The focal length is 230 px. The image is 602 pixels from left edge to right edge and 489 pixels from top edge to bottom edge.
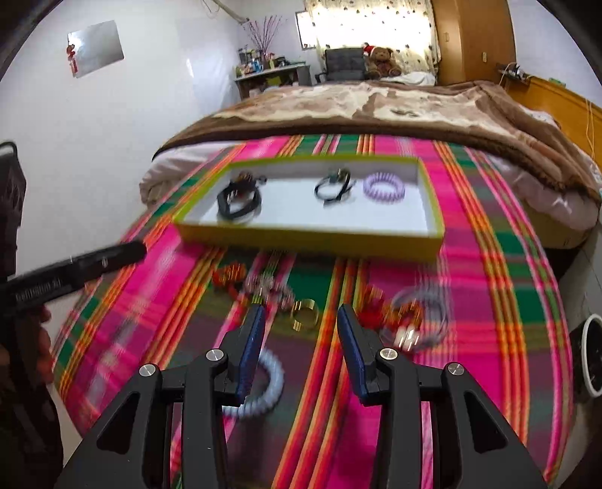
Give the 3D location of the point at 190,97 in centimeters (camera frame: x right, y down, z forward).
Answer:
(-91.0, -129.6, 146.3)

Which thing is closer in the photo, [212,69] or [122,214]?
[122,214]

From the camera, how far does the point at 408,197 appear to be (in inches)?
9.63

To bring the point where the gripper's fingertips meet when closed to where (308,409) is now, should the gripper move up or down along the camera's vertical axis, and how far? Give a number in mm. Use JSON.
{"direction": "down", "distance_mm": 61}

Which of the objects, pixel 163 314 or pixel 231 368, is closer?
pixel 231 368

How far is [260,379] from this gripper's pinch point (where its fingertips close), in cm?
5.8

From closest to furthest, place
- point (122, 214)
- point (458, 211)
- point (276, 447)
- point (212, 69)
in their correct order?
point (276, 447), point (458, 211), point (122, 214), point (212, 69)

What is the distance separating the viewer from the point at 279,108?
2.831 ft

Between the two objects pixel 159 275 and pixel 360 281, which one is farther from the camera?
pixel 159 275

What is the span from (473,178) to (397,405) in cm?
33.6

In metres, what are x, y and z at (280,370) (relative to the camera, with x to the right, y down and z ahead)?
(-0.012, 0.076, 0.137)

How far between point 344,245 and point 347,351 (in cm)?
11.0

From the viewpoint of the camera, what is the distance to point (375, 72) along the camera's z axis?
67.68 inches

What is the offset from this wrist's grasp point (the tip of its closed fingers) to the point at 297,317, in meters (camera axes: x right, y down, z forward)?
(-0.002, 0.012, 0.040)

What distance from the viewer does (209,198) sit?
30.1 centimetres

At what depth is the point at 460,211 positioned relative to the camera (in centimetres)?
21.4

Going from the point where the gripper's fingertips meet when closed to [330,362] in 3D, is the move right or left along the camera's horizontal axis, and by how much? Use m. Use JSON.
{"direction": "right", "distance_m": 0.020}

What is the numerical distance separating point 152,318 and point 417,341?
22.9cm

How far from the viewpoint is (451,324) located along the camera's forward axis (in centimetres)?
13.8

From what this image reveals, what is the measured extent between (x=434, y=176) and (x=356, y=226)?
0.517ft

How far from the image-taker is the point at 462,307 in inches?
5.70

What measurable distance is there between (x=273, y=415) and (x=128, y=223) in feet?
5.100

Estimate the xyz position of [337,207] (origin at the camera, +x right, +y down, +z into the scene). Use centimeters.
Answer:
(4.2, -4.9, 25.0)

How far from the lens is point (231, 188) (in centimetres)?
28.6

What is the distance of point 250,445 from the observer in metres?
0.105

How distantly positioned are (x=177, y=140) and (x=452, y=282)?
895mm

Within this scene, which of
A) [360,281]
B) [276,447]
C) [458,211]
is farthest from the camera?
[458,211]
